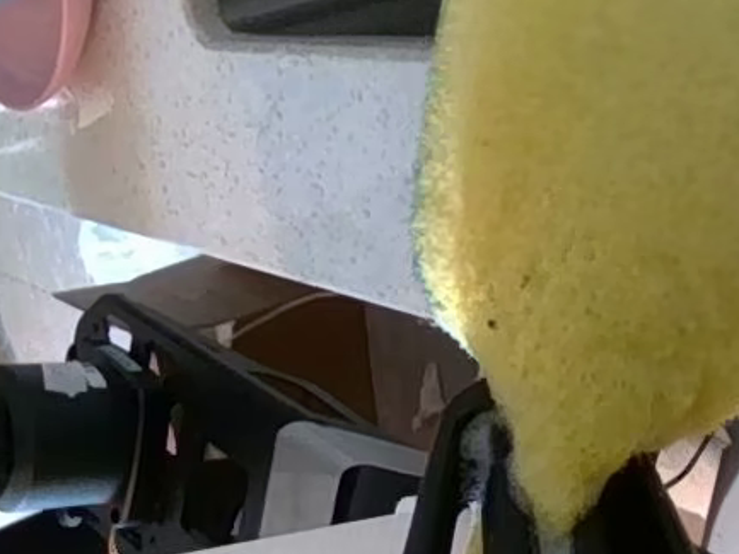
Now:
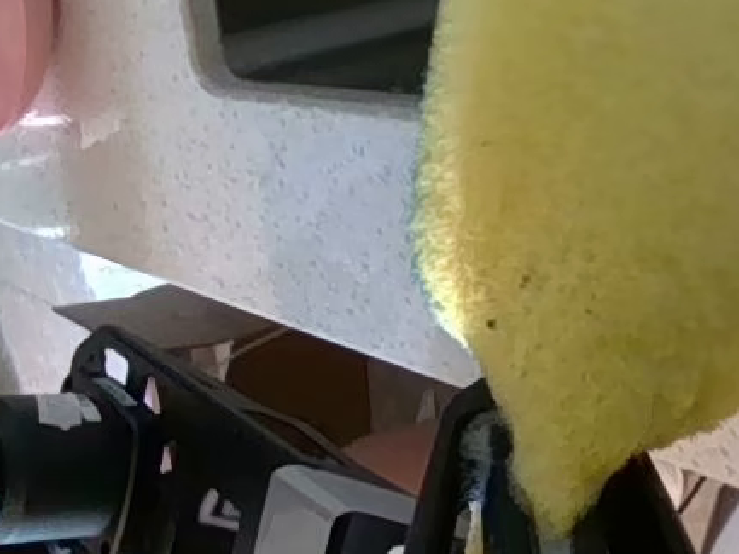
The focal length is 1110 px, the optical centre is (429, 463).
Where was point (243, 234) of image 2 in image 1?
[242, 189]
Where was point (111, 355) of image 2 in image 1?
[115, 325]
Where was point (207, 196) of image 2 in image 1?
[205, 153]
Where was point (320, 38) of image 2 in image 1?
out of view
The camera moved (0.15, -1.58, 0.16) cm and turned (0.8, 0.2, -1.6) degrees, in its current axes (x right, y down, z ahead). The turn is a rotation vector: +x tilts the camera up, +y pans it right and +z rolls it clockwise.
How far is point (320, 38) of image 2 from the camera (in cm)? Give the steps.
Same point in image 1: out of view, so can't triangulate
Depth by eye ~ 49.8 cm
